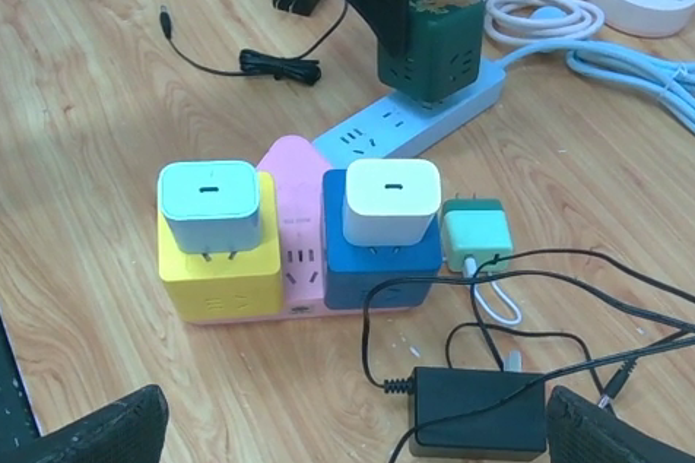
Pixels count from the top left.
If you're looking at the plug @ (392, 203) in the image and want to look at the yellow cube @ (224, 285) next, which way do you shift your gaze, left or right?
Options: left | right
left

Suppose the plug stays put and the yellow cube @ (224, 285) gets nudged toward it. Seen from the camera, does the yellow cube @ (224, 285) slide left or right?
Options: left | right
right

